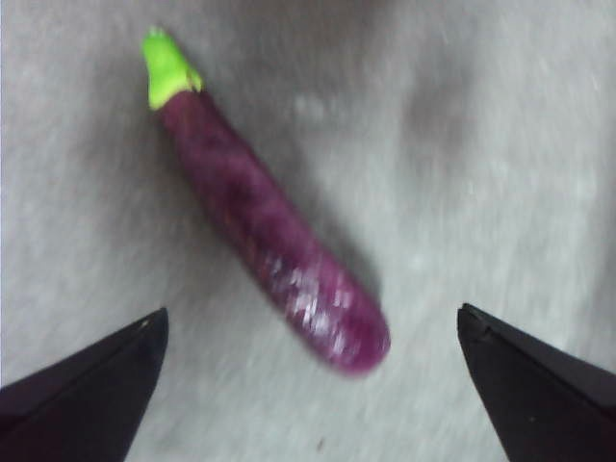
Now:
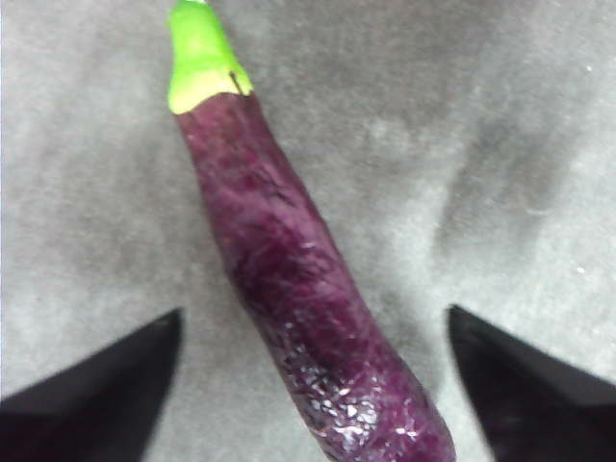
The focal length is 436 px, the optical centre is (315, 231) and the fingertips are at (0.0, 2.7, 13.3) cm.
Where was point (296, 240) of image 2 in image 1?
[246, 179]
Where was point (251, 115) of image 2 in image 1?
[204, 102]
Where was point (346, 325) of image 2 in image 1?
[288, 234]
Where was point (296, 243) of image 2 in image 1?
[246, 181]
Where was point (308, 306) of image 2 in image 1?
[259, 221]
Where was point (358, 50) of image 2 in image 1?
[275, 51]
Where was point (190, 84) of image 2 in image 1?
[161, 87]
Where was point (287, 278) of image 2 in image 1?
[243, 205]
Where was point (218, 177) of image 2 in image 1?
[187, 146]
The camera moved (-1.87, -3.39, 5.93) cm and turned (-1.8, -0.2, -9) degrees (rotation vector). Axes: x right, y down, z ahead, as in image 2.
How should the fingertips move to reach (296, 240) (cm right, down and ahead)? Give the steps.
Match in image 1: (246, 179)
Lens distortion: small
Without the rotation = (246, 179) rotated by (1.8, 0.2, 9) degrees = (257, 155)
Parallax in y = 155 - 240 = -85 px
Pixels from centre = 155 - 231 = -76 px
Depth = (focal length · move down - pixels from centre · move ahead) / parallax = (436 · (-3.39) - (-76) · 5.93) / (-85) = (-1478.04 - (-450.68)) / (-85) = -1027.36 / (-85) = 12.1 cm
Right of the camera = (x - centre x) · depth / focal length = (296 - 315) · 12.1 / 436 = -0.5 cm
Down from the camera = (y - centre y) · depth / focal length = (240 - 231) · 12.1 / 436 = 0.2 cm
Offset = (right, down, depth) - fingertips = (-0.5, 0.2, 12.1) - (0.0, 2.7, 13.3) = (-0.5, -2.5, -1.2) cm
If I closed now, would that point be between the fingertips? no
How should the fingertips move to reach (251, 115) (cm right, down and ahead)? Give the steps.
Match in image 1: (204, 102)
Lens distortion: small
Without the rotation = (204, 102) rotated by (1.8, 0.2, 9) degrees = (227, 71)
Parallax in y = 71 - 115 = -44 px
Pixels from centre = 71 - 231 = -160 px
Depth = (focal length · move down - pixels from centre · move ahead) / parallax = (436 · (-3.39) - (-160) · 5.93) / (-44) = (-1478.04 - (-948.8)) / (-44) = -529.24 / (-44) = 12.0 cm
Right of the camera = (x - centre x) · depth / focal length = (251 - 315) · 12.0 / 436 = -1.8 cm
Down from the camera = (y - centre y) · depth / focal length = (115 - 231) · 12.0 / 436 = -3.2 cm
Offset = (right, down, depth) - fingertips = (-1.8, -3.2, 12.0) - (0.0, 2.7, 13.3) = (-1.8, -5.9, -1.3) cm
If I closed now, would that point be between the fingertips? no
